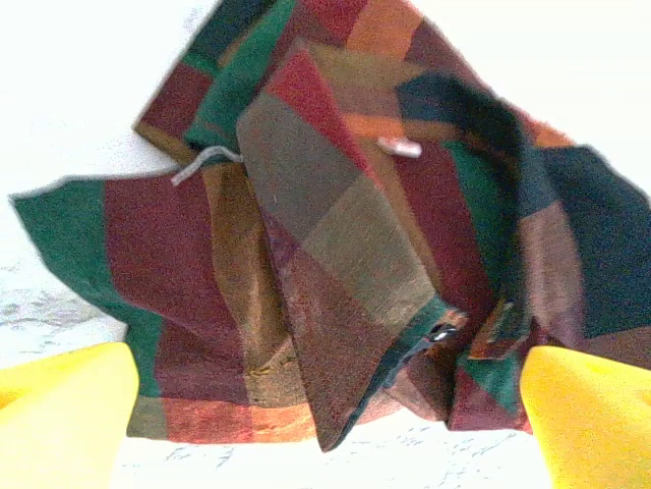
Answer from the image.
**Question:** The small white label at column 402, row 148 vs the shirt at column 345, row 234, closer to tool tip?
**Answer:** The shirt

